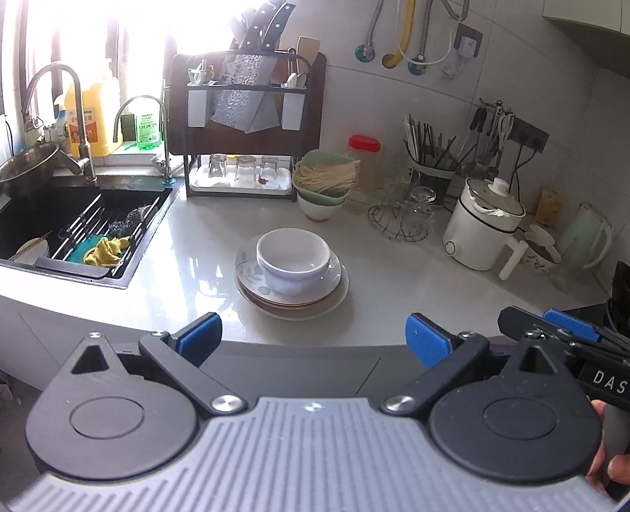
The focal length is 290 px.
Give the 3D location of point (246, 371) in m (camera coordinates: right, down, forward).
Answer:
(-0.117, 0.212, 0.473)

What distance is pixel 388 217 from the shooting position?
2.603ft

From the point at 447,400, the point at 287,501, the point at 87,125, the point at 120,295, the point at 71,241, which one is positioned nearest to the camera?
the point at 287,501

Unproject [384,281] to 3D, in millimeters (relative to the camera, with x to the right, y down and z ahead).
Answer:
(144, 67, 598)

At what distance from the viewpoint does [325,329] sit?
0.48 meters

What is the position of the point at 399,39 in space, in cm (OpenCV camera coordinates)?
(23.0, -56.0, 62.7)

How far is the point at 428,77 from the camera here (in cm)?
72.9

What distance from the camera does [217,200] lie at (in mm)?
737

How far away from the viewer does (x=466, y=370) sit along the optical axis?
73 millimetres

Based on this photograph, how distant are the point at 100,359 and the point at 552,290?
3.234 ft

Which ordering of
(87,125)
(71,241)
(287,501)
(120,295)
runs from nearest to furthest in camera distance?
(287,501) < (120,295) < (71,241) < (87,125)

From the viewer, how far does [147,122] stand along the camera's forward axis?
77.1 cm

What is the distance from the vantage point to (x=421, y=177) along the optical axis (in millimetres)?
825

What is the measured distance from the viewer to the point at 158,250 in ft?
1.84

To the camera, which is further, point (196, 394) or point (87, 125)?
point (87, 125)

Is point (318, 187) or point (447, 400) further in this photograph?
point (318, 187)

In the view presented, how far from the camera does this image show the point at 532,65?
2.194ft

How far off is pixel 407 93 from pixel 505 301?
637 millimetres

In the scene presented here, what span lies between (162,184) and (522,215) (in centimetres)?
96.3

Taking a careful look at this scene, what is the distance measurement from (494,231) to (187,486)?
2.353 ft

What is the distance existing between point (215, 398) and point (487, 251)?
72.4 centimetres

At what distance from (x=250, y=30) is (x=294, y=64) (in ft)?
0.46

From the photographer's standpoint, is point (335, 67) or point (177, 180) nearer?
point (335, 67)
